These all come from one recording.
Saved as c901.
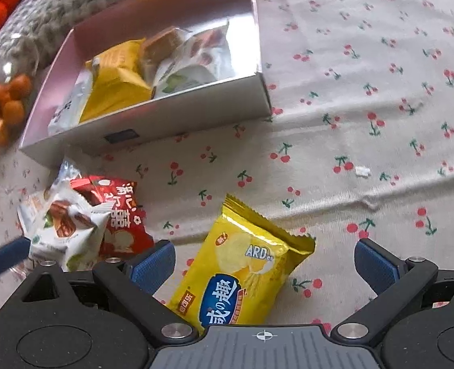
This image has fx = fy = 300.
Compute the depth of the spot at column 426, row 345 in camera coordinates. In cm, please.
4.3 cm
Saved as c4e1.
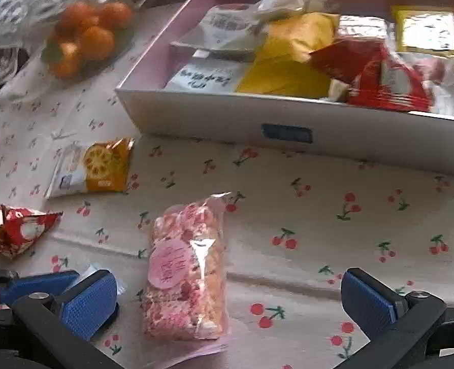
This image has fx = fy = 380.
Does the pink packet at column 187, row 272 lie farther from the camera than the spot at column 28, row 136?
no
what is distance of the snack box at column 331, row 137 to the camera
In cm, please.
21.5 cm
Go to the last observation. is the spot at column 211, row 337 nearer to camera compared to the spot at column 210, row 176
yes
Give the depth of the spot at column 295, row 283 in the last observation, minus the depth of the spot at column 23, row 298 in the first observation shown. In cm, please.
12.5 cm
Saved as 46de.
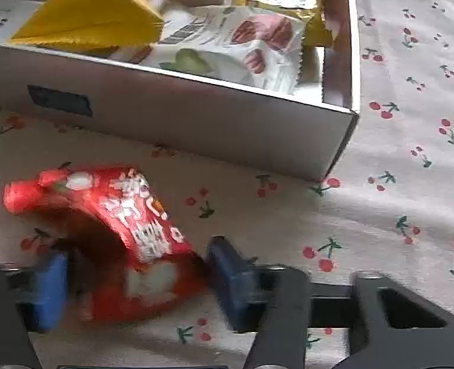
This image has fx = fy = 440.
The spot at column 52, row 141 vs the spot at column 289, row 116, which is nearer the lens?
the spot at column 289, row 116
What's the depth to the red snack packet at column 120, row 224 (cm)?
12.2 cm
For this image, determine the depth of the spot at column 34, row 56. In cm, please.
16.3 cm
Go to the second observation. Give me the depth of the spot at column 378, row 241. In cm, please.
19.0 cm
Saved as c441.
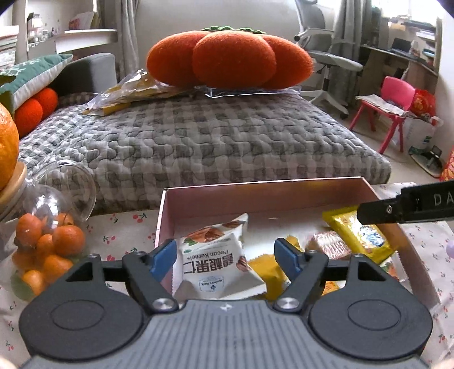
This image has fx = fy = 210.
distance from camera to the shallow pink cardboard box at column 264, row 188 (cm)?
22.5 cm
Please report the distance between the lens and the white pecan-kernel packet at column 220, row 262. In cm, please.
15.7 cm
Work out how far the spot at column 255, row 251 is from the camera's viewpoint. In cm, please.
20.8 cm
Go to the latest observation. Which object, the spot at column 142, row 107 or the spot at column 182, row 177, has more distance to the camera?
the spot at column 142, row 107
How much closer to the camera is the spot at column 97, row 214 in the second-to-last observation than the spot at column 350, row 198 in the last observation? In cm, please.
12.4 cm
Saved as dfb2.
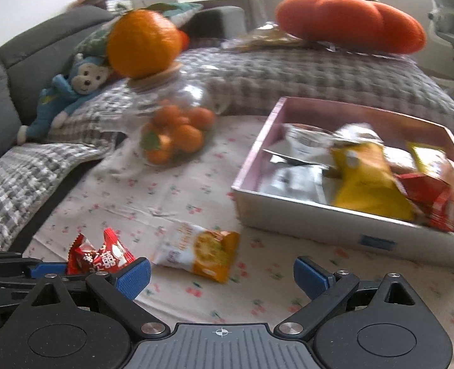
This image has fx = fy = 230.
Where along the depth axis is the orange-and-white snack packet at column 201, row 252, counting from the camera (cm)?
19.5 cm
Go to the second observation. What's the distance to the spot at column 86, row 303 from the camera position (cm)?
10.3 cm
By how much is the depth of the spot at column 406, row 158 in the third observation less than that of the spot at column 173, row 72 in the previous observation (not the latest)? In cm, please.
11.5 cm
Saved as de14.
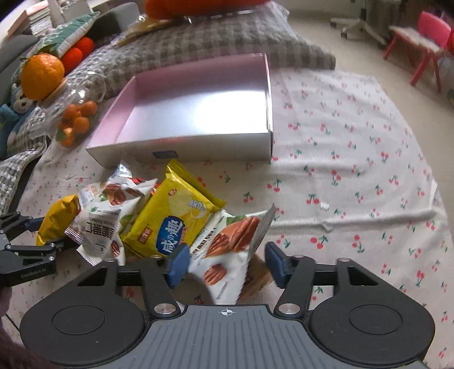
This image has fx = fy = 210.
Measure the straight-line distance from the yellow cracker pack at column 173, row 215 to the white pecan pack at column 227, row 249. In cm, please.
5.5 cm
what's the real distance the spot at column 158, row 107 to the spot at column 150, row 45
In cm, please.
19.1 cm
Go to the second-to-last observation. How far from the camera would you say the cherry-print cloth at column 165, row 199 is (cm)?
26.9 cm
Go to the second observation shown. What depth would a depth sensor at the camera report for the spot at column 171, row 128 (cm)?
27.1 cm
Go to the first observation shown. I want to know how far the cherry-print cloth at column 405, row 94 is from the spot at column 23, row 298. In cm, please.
24.6 cm
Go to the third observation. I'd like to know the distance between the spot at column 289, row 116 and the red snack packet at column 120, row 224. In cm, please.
7.9 cm
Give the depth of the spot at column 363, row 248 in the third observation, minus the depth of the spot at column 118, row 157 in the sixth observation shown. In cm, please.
-7.6 cm
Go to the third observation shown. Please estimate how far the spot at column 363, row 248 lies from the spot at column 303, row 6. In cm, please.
13.6 cm
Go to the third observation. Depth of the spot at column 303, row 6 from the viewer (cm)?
23.1 cm
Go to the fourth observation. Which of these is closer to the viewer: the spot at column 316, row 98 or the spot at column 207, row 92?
the spot at column 207, row 92
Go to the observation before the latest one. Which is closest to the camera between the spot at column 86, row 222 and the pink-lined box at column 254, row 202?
the pink-lined box at column 254, row 202
